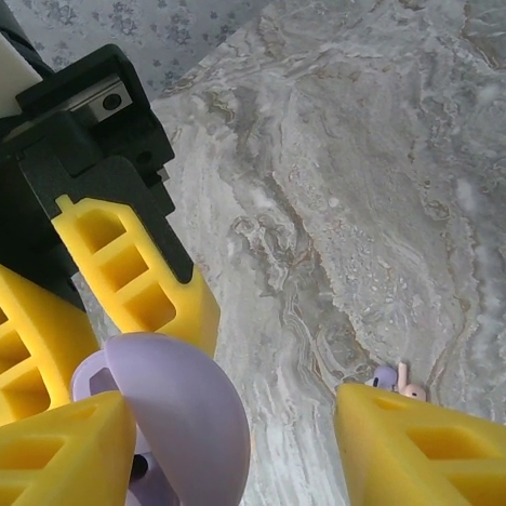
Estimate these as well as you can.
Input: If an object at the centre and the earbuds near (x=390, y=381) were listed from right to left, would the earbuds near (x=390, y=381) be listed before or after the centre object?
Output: before
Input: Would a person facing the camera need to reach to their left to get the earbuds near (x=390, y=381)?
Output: yes
